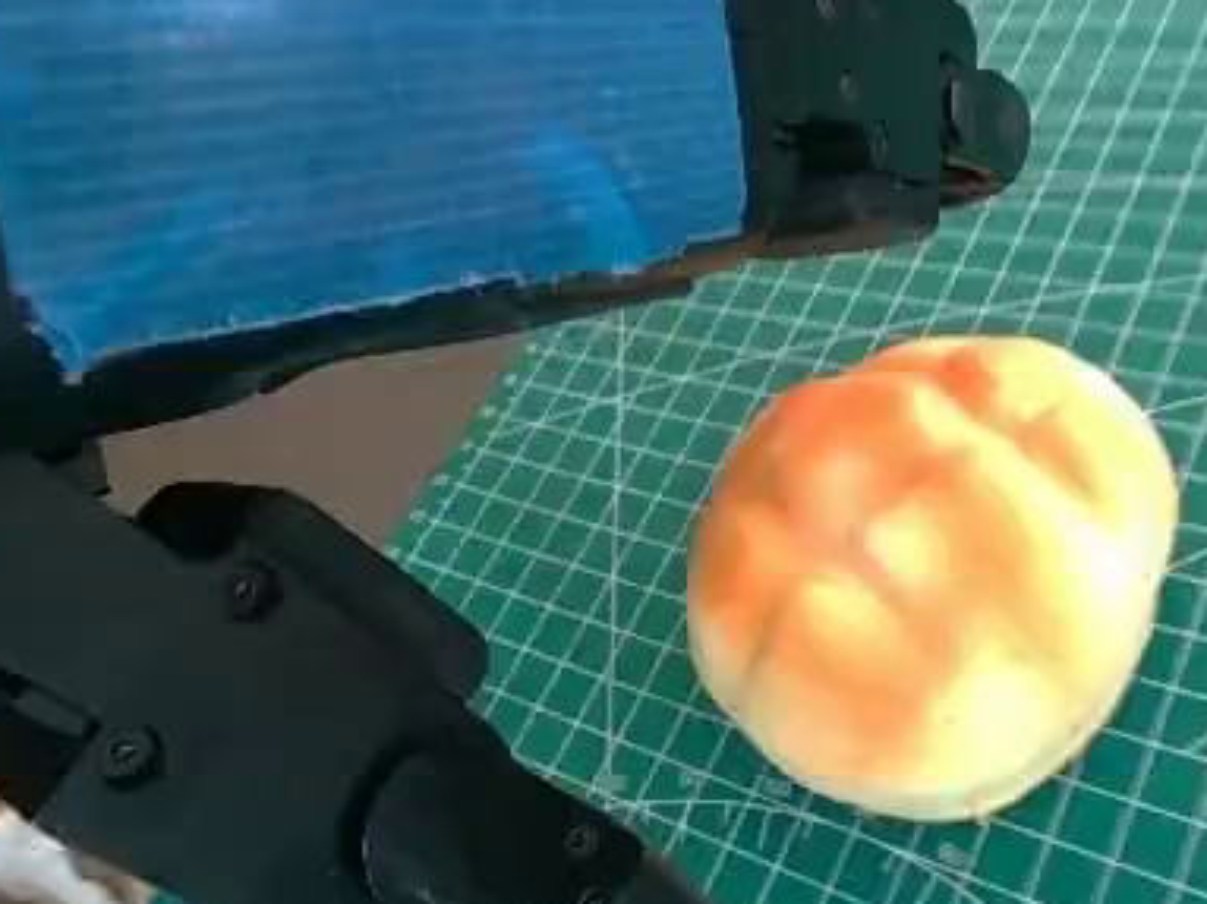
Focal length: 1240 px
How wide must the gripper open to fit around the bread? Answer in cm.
6.8
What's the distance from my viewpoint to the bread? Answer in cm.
16.7
